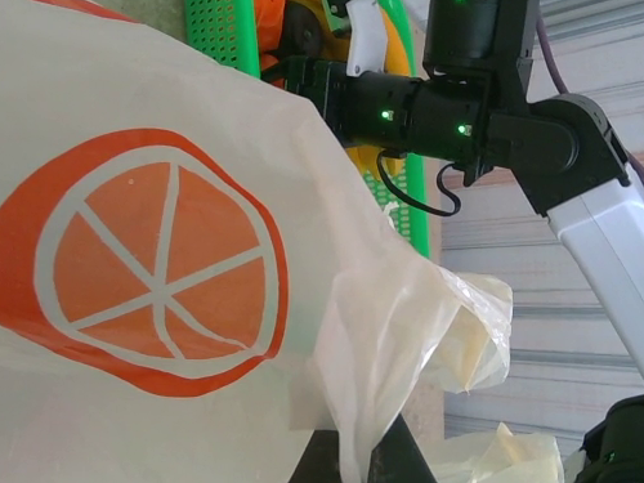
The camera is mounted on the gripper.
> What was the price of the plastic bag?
The photo cannot show that.
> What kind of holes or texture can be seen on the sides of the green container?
A grid of small perforations.
> what is distance of the spot at pixel (x=631, y=466) to the camera
In millimeters, please.
329
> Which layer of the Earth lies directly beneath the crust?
The mantle lies directly beneath the Earth's crust.
> Distance of the basket at pixel (x=222, y=4) from the lens? In millimeters, please.
358
> What's the length of the vector from the spot at pixel (x=631, y=466) to the basket at pixel (x=222, y=4)? In millimeters, please.
430
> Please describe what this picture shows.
A gripper holds part of a pale plastic bag printed with an orange citrus-slice design, while a black and white robotic arm reaches over a green basket containing orange and yellow items.
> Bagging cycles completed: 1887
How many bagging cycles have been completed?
A total of 1887 bagging cycles have been completed.
> Next, the distance between the spot at pixel (x=311, y=41) and the spot at pixel (x=428, y=396). In millimeters, please.
536
